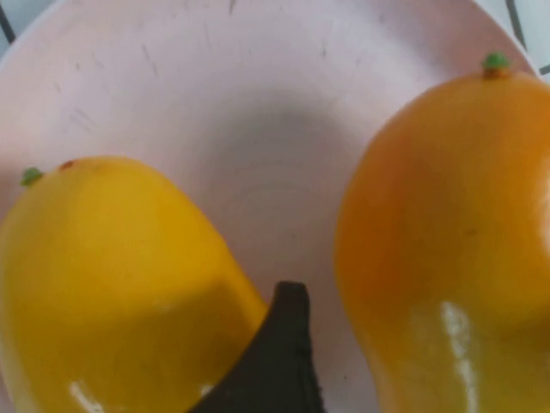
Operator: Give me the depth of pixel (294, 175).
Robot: 6.8 inches
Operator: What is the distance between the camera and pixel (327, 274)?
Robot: 7.1 inches
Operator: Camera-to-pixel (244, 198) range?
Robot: 6.8 inches
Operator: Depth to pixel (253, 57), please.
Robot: 6.4 inches
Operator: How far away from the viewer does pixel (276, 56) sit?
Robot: 6.4 inches
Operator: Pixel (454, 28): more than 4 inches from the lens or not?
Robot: yes
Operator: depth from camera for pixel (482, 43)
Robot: 6.3 inches
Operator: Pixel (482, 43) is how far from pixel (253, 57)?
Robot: 2.8 inches
